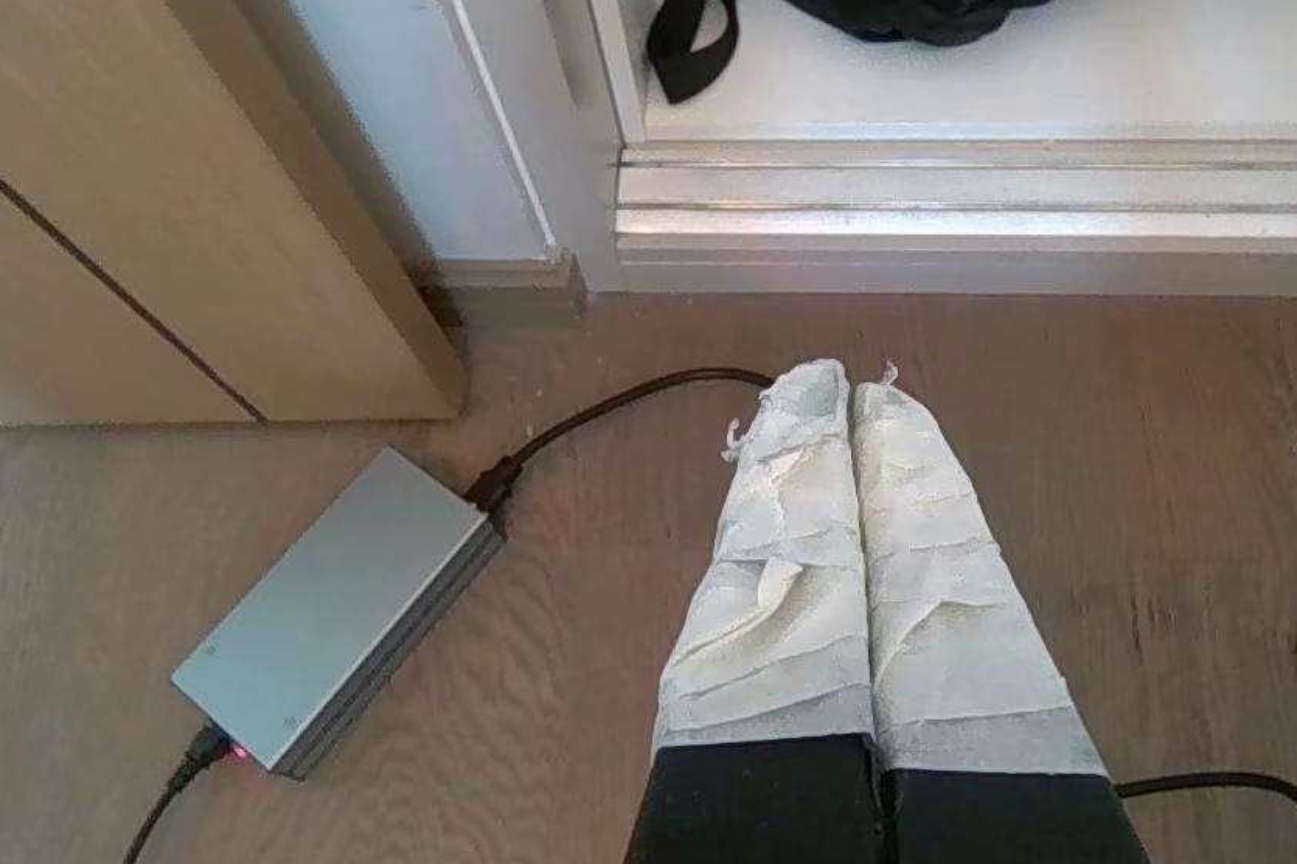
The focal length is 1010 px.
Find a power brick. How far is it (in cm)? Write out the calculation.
Position in the image: (337, 609)
Edge pixels: (227, 738), (454, 492)
Apparent size = √((454 − 227)² + (738 − 492)²) = 335 px
Real size ≈ 22.0 cm
Distance = focal length × real size / apparent size = 1010 × 22.0 / 335 = 66.3 cm
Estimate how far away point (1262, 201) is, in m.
0.78
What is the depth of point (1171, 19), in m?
0.86
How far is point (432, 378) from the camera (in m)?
0.74
